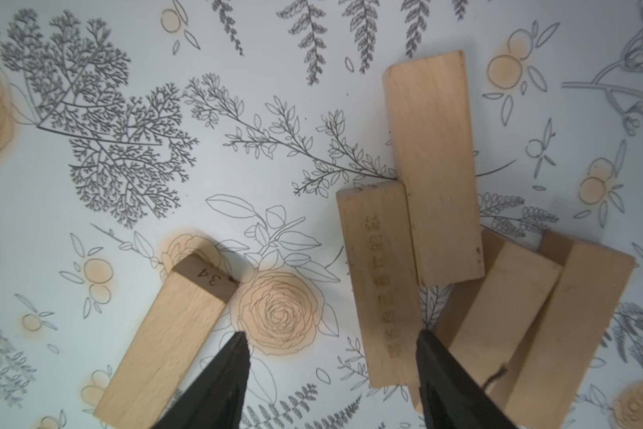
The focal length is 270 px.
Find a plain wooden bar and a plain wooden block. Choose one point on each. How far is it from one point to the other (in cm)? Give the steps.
Plain wooden bar: pixel (197, 289), depth ≈ 10.4 cm
Plain wooden block: pixel (426, 84), depth ≈ 9.1 cm
Offset in the image plane ≈ 11.0 cm
Depth offset = 10.4 − 9.1 = 1.3 cm
Straight-line distance = √(offset in the image plane² + depth offset²) = √(11.0² + 1.3²) = 11.1 cm
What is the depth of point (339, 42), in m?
0.10
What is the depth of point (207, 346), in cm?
12.4
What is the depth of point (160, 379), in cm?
11.1
